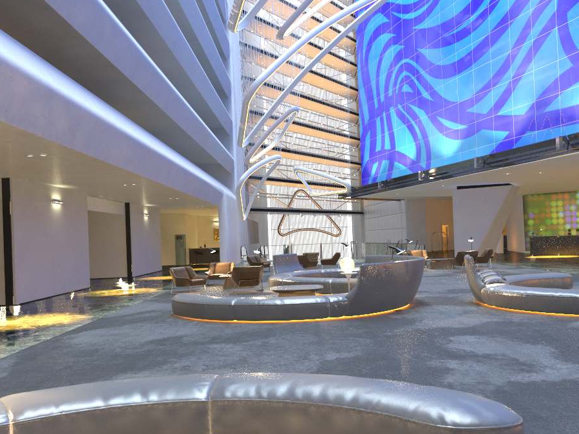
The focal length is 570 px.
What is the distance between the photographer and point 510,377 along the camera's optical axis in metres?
5.79

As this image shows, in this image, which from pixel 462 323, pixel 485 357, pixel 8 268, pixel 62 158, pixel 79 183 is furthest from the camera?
pixel 79 183

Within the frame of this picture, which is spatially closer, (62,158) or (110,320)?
(110,320)

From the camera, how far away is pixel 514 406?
15.8 feet

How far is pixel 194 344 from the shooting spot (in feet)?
27.5

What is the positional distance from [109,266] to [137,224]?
7.92 ft

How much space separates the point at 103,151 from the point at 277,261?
7237 millimetres

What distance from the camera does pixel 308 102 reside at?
53.0 meters

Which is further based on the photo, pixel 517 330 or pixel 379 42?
pixel 379 42

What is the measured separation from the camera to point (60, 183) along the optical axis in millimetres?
17548

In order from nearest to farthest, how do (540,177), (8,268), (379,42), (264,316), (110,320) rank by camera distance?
1. (264,316)
2. (110,320)
3. (8,268)
4. (540,177)
5. (379,42)

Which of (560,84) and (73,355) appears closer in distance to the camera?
(73,355)

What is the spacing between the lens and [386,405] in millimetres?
3732

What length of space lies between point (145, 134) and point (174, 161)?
8.27ft

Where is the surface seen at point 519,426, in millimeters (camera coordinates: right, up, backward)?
(1384, -1262, -3401)

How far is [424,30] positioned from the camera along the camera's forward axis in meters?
32.3

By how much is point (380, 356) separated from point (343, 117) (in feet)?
181

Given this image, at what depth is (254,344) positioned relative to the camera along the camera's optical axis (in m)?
8.13

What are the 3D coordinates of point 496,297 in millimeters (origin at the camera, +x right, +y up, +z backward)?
(3924, -1530, -10752)

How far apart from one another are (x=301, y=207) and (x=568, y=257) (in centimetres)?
2564

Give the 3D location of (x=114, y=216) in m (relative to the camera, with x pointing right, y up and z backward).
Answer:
(-8.04, 0.01, -26.23)

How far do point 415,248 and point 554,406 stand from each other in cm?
3723

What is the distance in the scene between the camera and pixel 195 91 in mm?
29270
